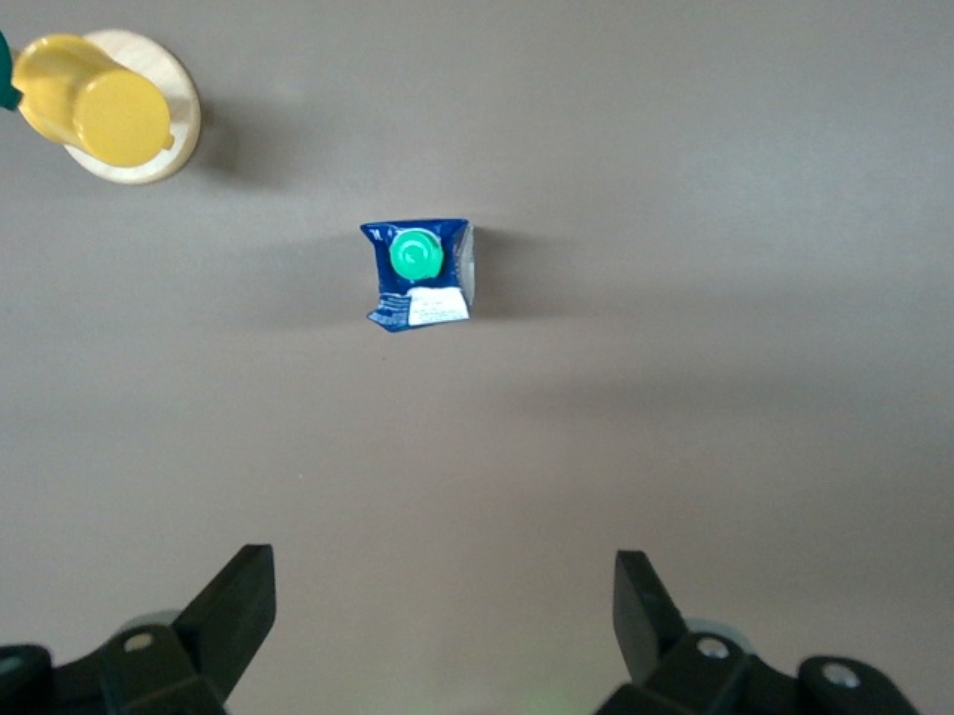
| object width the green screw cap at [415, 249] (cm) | 3.4 |
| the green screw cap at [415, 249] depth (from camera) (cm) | 36.2 |
